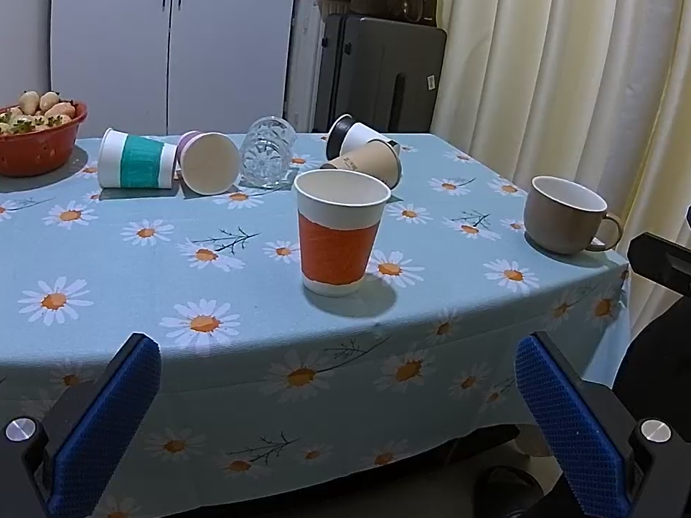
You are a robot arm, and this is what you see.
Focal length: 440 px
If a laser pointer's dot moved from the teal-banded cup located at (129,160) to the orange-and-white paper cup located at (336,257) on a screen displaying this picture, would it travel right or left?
Right.
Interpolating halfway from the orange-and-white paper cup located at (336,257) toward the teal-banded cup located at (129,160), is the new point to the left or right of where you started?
Left.
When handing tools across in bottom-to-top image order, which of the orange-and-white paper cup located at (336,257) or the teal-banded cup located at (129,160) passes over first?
The orange-and-white paper cup.
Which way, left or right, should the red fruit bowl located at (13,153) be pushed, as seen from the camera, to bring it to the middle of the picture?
Right.
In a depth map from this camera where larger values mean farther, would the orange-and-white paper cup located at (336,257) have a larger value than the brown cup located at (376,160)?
No.
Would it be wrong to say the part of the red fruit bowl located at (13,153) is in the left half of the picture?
No.
